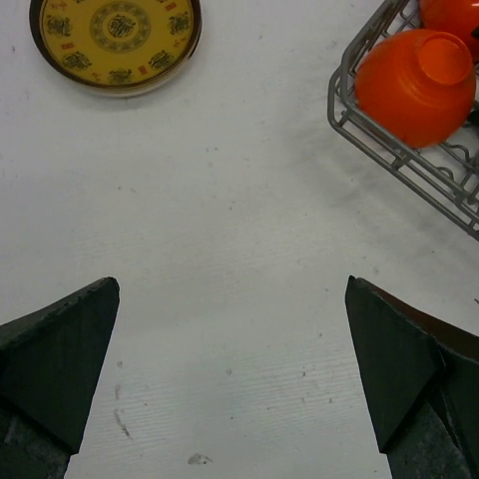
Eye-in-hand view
If the camera rolled a full turn around its lens axis, which side of the image would the glossy orange bowl near (415,85) be on, right or left?
[a] left
[b] right
[b] right

Which side edge of the frame is the glossy orange bowl near (415,85) closest to: left or right?
[a] left
[b] right
[b] right

